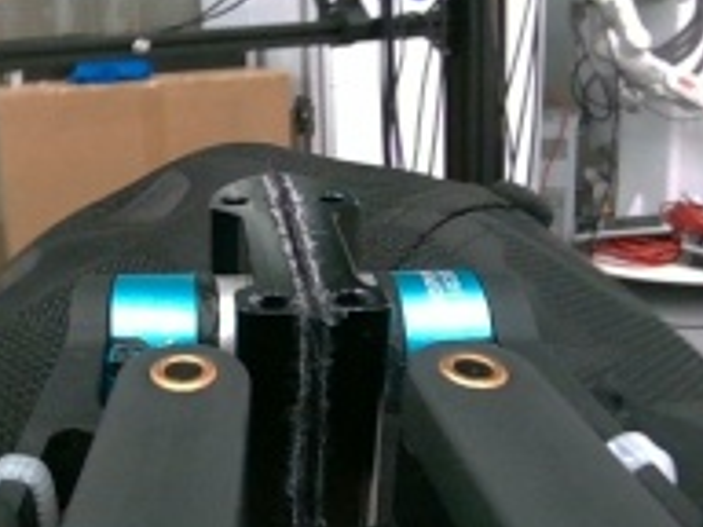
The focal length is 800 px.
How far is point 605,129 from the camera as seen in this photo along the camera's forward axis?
3054 millimetres

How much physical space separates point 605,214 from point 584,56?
1.964 feet

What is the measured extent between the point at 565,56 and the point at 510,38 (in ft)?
5.395

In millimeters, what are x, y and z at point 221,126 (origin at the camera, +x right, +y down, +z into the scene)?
(-312, -329, 1875)

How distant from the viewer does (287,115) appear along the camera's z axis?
196.5cm

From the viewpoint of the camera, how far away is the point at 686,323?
2.706 m

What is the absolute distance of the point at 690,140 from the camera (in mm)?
2952

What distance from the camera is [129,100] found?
68.50 inches

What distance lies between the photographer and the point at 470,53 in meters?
1.393

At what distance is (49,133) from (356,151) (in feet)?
2.394

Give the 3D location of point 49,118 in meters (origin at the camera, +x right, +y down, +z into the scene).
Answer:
(-0.664, -0.319, 1.661)

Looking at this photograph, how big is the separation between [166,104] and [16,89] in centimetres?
34.3

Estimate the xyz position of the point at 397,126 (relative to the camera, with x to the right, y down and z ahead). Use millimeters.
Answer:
(69, -224, 1315)

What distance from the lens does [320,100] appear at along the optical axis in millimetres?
1996

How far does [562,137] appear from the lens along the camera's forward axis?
3.016m

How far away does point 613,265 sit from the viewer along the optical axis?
114.87 inches
